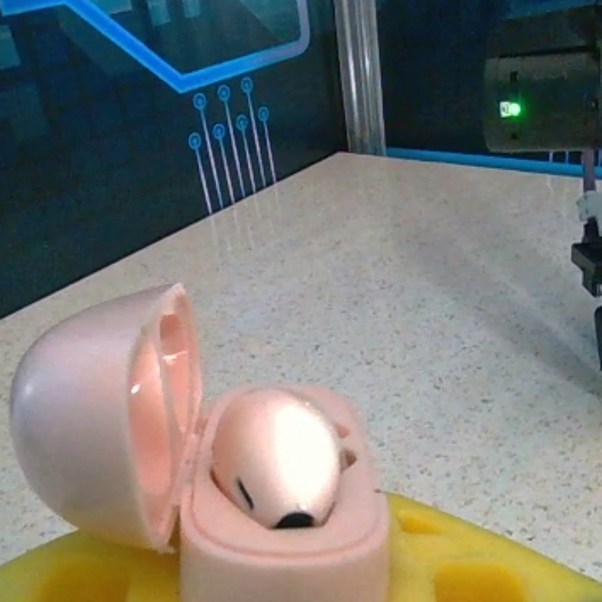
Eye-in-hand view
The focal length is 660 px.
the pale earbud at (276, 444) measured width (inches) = 0.5
